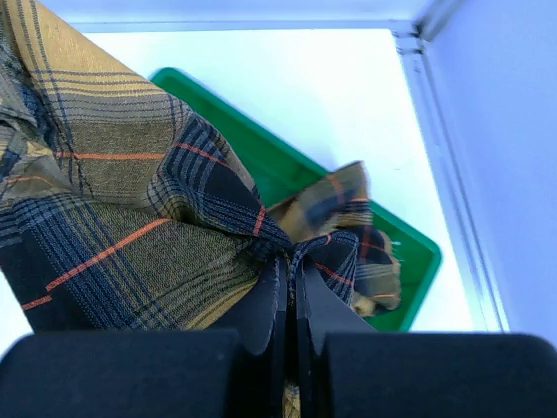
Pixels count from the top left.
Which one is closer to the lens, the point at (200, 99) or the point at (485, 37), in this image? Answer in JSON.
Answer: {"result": "point at (200, 99)"}
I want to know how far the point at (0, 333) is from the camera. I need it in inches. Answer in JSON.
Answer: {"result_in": 15.3}
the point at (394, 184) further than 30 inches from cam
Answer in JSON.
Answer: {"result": false}
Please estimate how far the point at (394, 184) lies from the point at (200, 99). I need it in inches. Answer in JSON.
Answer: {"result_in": 10.4}
